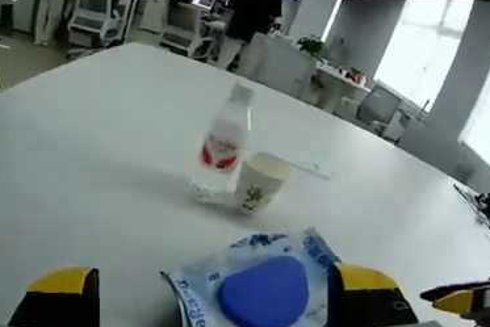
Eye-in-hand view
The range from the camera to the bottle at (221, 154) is 35.2 cm.
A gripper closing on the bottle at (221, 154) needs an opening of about 4.8 cm.
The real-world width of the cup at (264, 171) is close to 5.8 cm.
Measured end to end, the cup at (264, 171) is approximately 9.5 cm.
